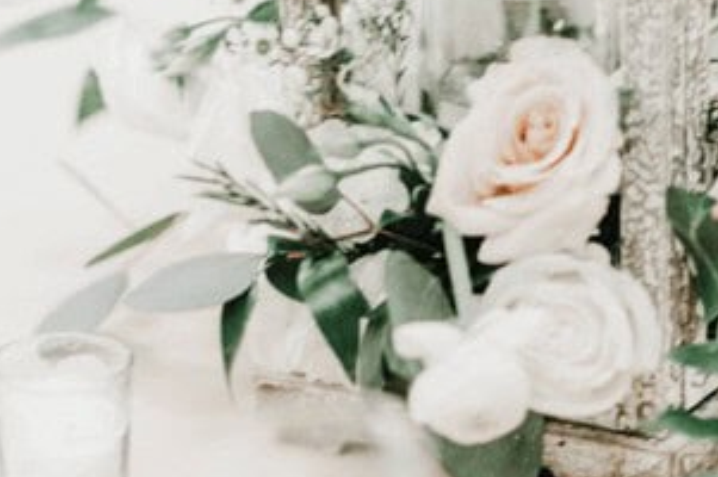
1. How far is the blush rose bloom at (533, 153) from me, looking through this camera? (Unit: meters)
The blush rose bloom at (533, 153) sits about 1.20 m away.
2. how far away is the point at (578, 158) from the camera in this shot
(Unit: meters)
Approximately 1.19 m.
3. Camera distance of the glass votive holder at (63, 435)? (Unit: meters)
Estimated at 1.21 m.
4. Camera distance of the point at (542, 366)? (Unit: meters)
Its depth is about 1.19 m.
5. Report the point-to-point distance between the point at (685, 268) and the blush rose bloom at (533, 153). (Unit: meters)
Looks like 0.07 m.
6. Now find how far the glass votive holder at (63, 435) is from the point at (511, 17). (Unit: meters)
approx 0.20 m
